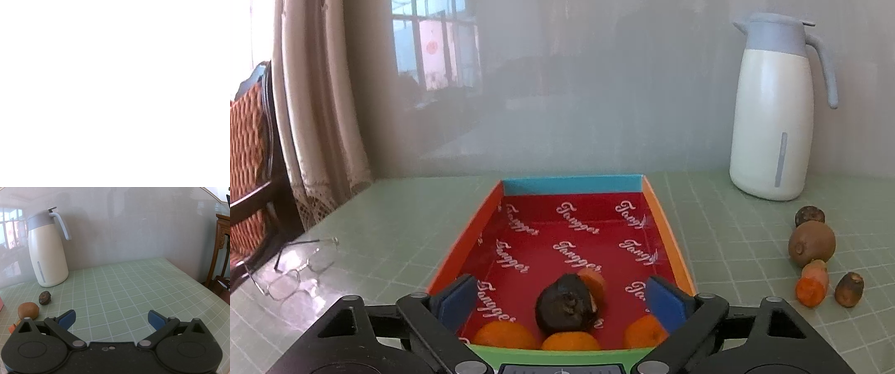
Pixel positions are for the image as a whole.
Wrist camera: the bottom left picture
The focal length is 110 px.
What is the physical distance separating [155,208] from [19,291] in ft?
2.301

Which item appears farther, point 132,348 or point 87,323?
point 87,323

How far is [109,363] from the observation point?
0.136 ft

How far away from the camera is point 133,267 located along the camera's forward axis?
1.458ft

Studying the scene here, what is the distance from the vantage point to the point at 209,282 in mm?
592

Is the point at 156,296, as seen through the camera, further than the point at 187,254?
No

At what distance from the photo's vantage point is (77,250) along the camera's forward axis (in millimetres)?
442

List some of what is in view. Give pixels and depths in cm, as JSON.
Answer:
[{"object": "jug", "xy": [47, 249], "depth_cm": 30.0}, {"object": "kiwi", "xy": [28, 310], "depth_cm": 20.1}, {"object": "small dark fruit", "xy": [44, 297], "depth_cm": 26.4}]

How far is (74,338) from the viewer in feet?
0.194

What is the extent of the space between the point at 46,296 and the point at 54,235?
19.4 cm

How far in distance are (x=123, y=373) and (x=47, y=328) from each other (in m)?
0.069

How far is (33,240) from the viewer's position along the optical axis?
0.276 meters

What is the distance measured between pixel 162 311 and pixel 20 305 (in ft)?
1.123

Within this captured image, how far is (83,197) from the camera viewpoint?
0.347 metres

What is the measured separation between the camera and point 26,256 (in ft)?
1.250

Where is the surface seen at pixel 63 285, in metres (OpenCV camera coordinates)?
(-0.171, 0.018, 0.352)

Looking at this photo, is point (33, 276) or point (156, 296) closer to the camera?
point (156, 296)

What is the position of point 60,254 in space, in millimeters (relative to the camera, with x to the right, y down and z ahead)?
(-183, -89, 345)
